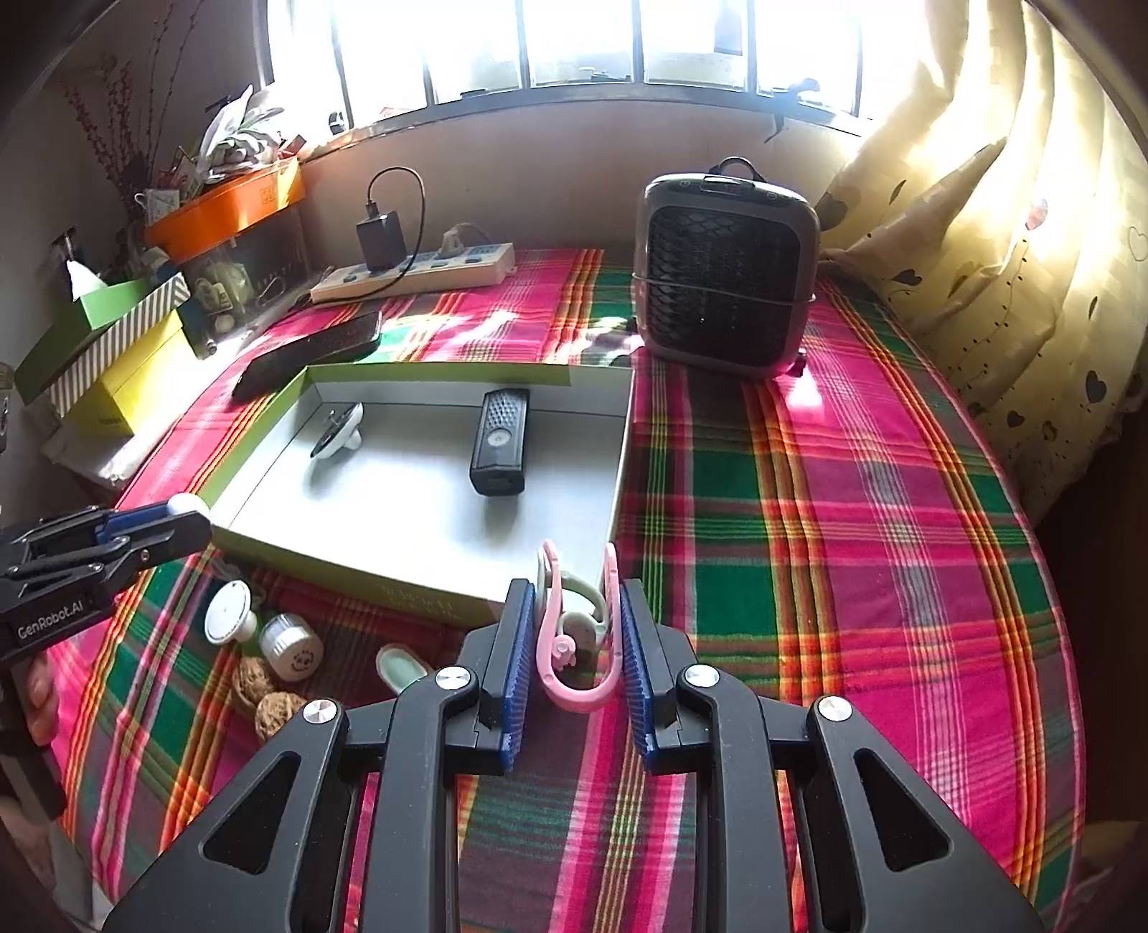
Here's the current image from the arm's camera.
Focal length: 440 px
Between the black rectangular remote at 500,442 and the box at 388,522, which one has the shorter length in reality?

the black rectangular remote

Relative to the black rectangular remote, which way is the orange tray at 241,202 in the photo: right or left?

left

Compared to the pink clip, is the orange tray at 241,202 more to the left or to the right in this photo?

left

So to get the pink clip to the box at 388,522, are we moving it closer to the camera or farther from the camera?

farther

